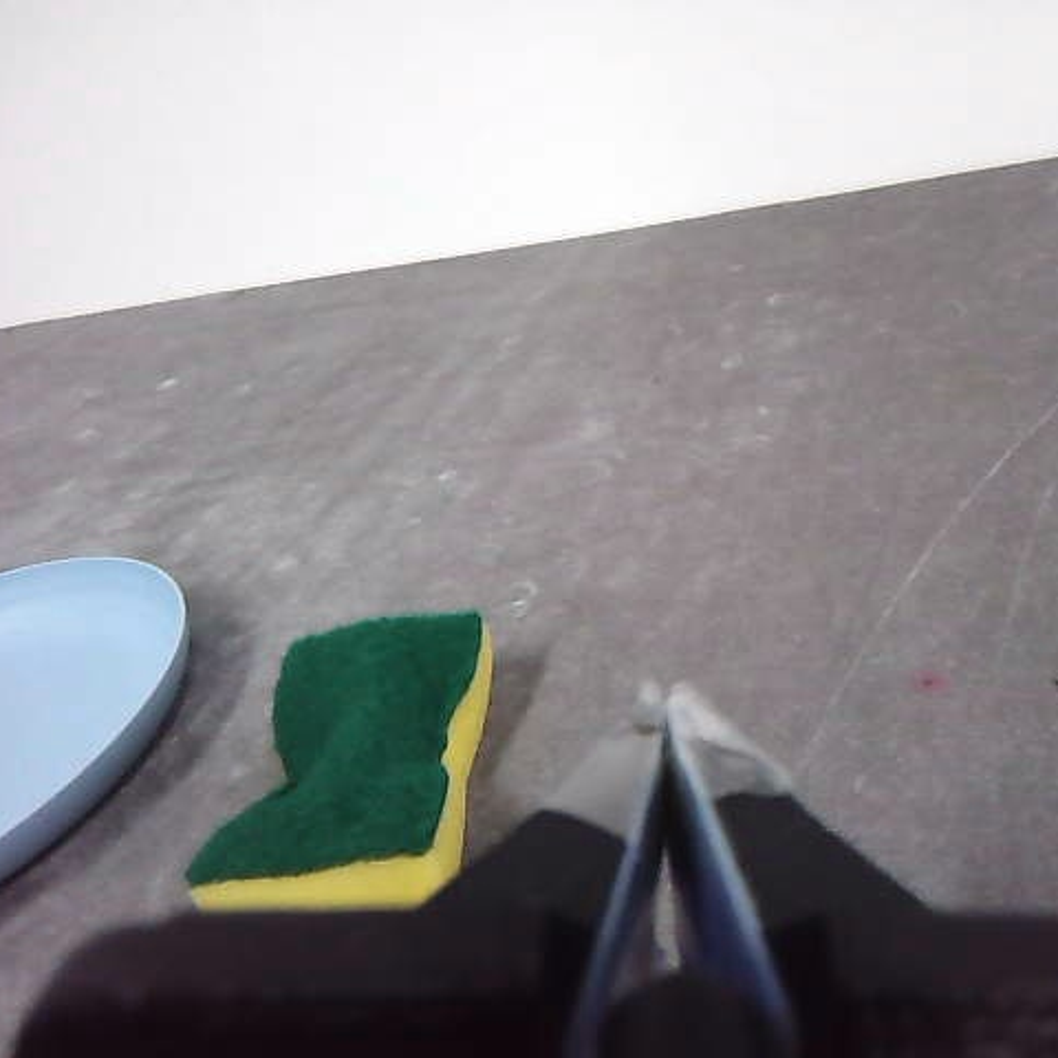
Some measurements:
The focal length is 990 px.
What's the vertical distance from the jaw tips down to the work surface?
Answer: 12.6 cm
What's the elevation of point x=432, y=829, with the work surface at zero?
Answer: 2.5 cm
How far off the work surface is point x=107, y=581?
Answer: 2.0 cm
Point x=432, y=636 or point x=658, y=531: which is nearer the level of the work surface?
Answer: point x=658, y=531
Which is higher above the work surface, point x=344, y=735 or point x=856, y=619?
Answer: point x=344, y=735
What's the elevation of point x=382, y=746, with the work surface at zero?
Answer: 3.3 cm
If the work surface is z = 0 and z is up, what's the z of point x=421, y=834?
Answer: 2.5 cm
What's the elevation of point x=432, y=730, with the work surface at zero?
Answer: 2.5 cm
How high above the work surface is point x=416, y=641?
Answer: 3.3 cm
